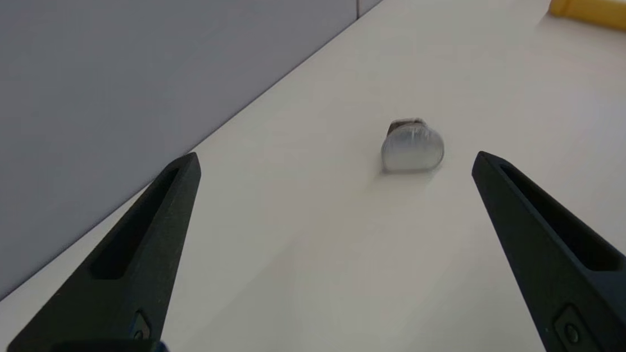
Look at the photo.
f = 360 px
What's the distance from my viewpoint to the spot at pixel (598, 68)? A rough figure will do. Use a full sentence.
Answer:
Along the camera's viewing axis, the spot at pixel (598, 68) is 26 cm out.
Tell which is farther away: the spot at pixel (301, 25) or the spot at pixel (72, 135). Use a full sentence.
Answer:
Of the two, the spot at pixel (301, 25) and the spot at pixel (72, 135), the farther is the spot at pixel (301, 25).
What's the z-distance of the spot at pixel (73, 42) from the camera? A rough figure will do. Tell me briefly.
Answer:
The spot at pixel (73, 42) sits 18 cm from the camera.
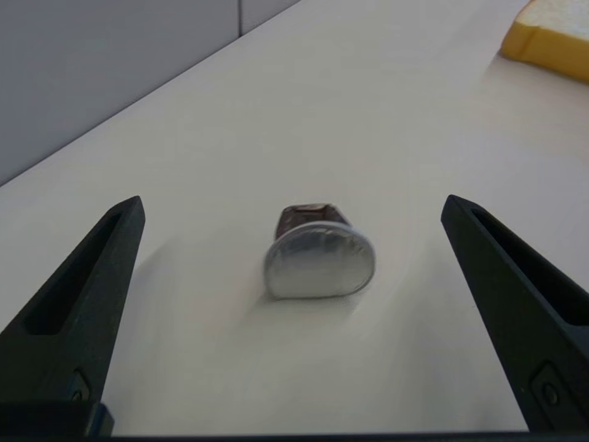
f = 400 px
What's the distance from my viewpoint to the spot at pixel (515, 113)? A rough figure will do. Use a full sentence.
Answer:
Along the camera's viewing axis, the spot at pixel (515, 113) is 22 cm out.
Tell which is farther away: the spot at pixel (479, 416) or the spot at pixel (21, 88). Use a full sentence.
Answer:
Of the two, the spot at pixel (479, 416) and the spot at pixel (21, 88), the farther is the spot at pixel (21, 88).
What's the z-distance of the spot at pixel (331, 167) from the camera? A rough figure will do. Tell me briefly.
Answer:
The spot at pixel (331, 167) sits 19 cm from the camera.
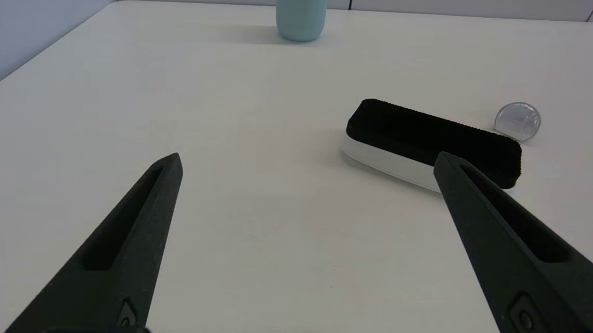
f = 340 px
What's the distance from my viewpoint to the spot at pixel (398, 292)? A rough figure will do. Use a full sentence.
Answer:
Along the camera's viewing axis, the spot at pixel (398, 292) is 19 cm out.
Tell which is farther away: the spot at pixel (491, 197) or the spot at pixel (425, 196). Use a full sentence.
Answer:
Of the two, the spot at pixel (491, 197) and the spot at pixel (425, 196), the farther is the spot at pixel (425, 196).
What's the z-distance of the spot at pixel (329, 294) from the camera? A rough figure will do. Tell me briefly.
Answer:
The spot at pixel (329, 294) sits 19 cm from the camera.
